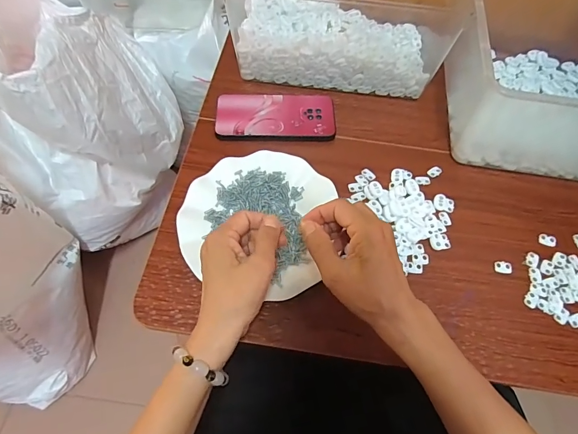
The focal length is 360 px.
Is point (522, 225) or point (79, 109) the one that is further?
point (79, 109)

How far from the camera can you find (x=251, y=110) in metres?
0.507

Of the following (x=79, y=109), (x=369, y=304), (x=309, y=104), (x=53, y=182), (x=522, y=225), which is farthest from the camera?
(x=53, y=182)

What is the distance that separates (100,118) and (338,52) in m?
0.421

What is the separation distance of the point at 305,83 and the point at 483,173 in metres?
0.280

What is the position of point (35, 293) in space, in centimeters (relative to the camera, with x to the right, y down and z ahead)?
(-47.6, 14.4, 68.8)

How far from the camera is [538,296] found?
406mm

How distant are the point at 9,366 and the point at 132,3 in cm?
79.8

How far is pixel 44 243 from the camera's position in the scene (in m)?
0.686

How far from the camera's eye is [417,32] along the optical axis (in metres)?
0.585

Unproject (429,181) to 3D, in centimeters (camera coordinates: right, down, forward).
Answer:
(18.1, -4.6, 47.0)

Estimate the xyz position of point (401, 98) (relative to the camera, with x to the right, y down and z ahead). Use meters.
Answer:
(0.168, -0.176, 0.546)

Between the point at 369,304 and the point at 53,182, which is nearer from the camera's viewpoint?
the point at 369,304

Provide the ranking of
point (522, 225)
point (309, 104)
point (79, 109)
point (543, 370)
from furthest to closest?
point (79, 109)
point (309, 104)
point (522, 225)
point (543, 370)

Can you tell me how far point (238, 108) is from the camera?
0.508m

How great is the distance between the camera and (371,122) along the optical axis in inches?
20.29

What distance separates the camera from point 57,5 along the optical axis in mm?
756

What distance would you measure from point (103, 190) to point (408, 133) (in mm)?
578

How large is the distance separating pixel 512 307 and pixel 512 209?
12.9cm

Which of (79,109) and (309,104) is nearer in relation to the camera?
(309,104)

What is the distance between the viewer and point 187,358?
281 millimetres

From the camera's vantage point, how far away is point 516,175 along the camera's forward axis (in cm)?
48.3

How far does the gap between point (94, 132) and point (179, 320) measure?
1.384 ft
